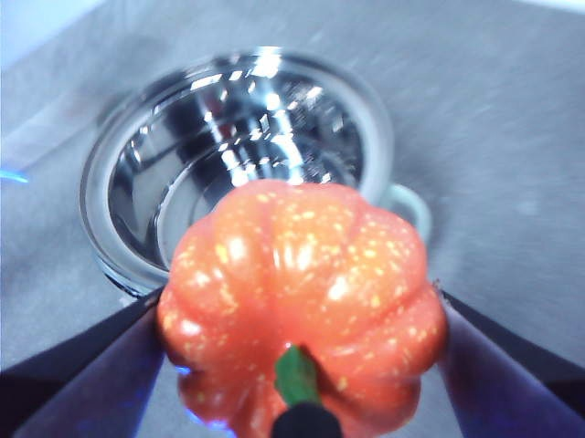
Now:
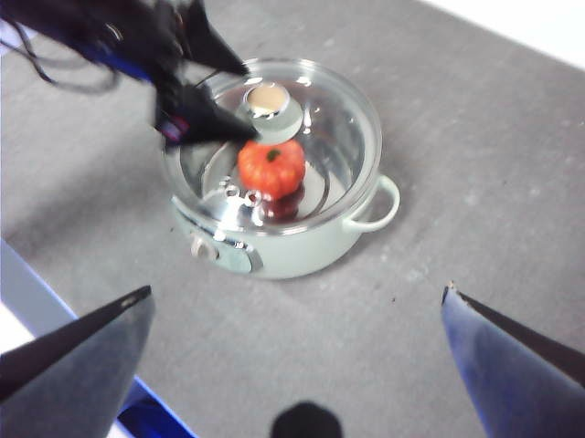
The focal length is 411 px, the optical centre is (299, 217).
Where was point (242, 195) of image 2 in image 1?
hidden
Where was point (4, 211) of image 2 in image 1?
out of view
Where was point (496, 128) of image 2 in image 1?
[545, 108]
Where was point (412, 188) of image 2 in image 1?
[442, 200]
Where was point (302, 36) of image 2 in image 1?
[282, 35]
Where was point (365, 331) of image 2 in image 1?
hidden
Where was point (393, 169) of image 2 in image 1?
[413, 176]
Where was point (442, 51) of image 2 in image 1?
[457, 28]
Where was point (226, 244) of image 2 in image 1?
hidden
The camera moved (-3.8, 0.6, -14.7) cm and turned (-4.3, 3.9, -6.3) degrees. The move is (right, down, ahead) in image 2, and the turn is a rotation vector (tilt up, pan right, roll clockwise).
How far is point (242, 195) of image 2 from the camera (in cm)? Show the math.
Same point in image 1: hidden, so can't triangulate
Estimated depth ~ 51.5 cm
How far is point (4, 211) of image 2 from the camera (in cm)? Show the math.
Same point in image 1: out of view, so can't triangulate
Estimated depth ~ 55.9 cm
